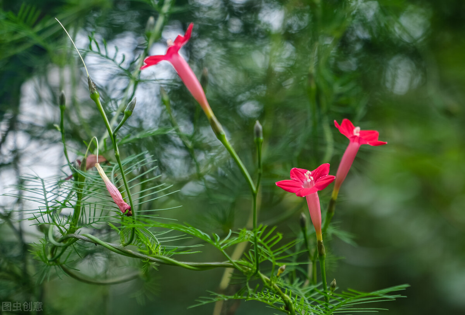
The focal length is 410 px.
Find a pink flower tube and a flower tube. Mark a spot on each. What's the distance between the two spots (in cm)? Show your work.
Pink flower tube: pixel (182, 69), depth: about 15.0 cm
Flower tube: pixel (352, 148), depth: about 15.6 cm
Gap across the image: about 7.1 cm
Depth gap = 15.6 - 15.0 = 0.6 cm
Distance = sqrt(gap across the image^2 + depth gap^2) = sqrt(7.1^2 + 0.6^2) = 7.1 cm
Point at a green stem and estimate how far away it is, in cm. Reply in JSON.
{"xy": [150, 257], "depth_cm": 13.3}
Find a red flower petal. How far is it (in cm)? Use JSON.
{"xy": [290, 185], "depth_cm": 13.5}
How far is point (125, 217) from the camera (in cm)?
13.0
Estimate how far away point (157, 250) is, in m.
0.137
